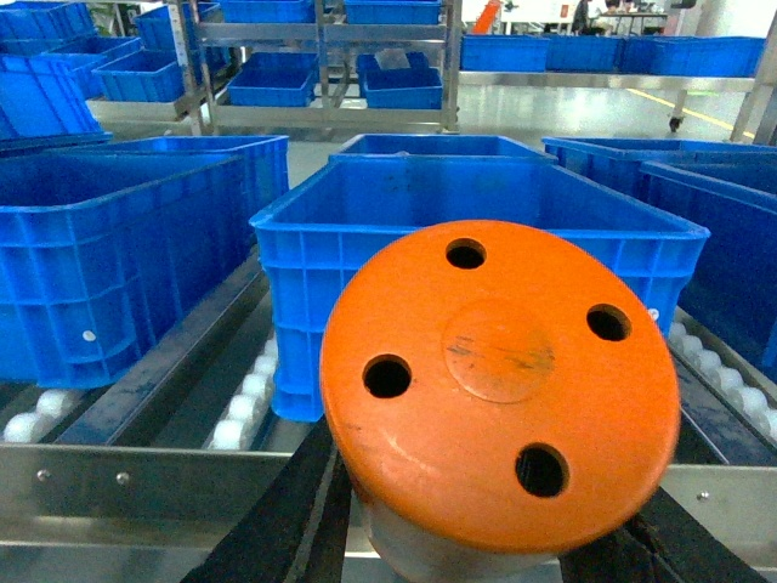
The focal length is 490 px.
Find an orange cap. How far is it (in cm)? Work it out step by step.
Pixel: (500, 383)
Edge pixels: (333, 309), (666, 465)
Span in the image = sqrt((666 - 333)^2 + (465 - 309)^2) = 368 px
Real span: about 4.9 cm
Depth = focal length * real span / span in the image = 490 * 4.9 / 368 = 6.5 cm
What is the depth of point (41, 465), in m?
0.340
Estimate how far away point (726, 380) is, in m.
0.498
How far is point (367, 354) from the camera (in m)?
0.064
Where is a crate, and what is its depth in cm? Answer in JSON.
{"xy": [322, 230], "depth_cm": 32.6}
